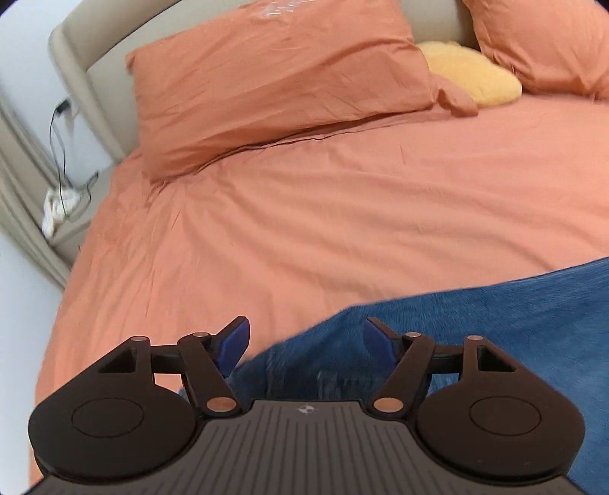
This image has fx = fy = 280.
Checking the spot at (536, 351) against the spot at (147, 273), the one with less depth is the spot at (536, 351).
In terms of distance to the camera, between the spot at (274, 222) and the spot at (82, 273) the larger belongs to the spot at (82, 273).
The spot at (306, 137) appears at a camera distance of 48 cm.
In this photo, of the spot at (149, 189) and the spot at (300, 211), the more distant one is the spot at (149, 189).
